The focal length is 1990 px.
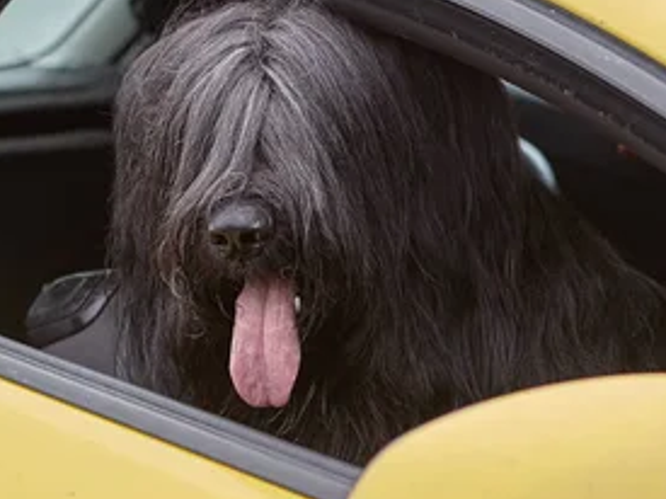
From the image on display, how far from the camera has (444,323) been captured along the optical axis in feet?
7.45

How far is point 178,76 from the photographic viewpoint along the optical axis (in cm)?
232

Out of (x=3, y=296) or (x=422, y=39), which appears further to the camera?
(x=3, y=296)

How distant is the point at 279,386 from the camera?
2168 millimetres

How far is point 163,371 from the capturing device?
7.60 feet

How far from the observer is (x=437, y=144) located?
2.25 meters

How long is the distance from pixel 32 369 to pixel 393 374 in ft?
1.65

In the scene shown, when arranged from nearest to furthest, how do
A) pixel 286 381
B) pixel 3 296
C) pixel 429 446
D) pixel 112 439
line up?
1. pixel 429 446
2. pixel 112 439
3. pixel 286 381
4. pixel 3 296

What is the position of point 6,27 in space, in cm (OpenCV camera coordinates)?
(-69, -47, 422)

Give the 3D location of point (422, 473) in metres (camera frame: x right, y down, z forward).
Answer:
(0.06, 0.14, 1.24)

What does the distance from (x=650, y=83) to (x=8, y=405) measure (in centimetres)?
70

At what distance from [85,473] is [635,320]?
2.74ft

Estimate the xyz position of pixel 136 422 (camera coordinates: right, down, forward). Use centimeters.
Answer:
(-17, 15, 178)

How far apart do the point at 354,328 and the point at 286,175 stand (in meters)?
0.20

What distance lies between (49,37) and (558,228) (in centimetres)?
203

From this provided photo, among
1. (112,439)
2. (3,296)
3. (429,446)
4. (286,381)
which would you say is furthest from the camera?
(3,296)

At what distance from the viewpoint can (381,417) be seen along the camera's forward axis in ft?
7.38

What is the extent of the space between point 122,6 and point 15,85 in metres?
0.26

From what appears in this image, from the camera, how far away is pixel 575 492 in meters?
1.24

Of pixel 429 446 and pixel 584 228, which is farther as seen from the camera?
pixel 584 228

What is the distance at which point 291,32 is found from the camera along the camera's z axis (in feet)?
7.24

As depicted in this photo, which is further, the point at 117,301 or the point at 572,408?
the point at 117,301

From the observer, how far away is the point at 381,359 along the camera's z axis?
2.25 meters
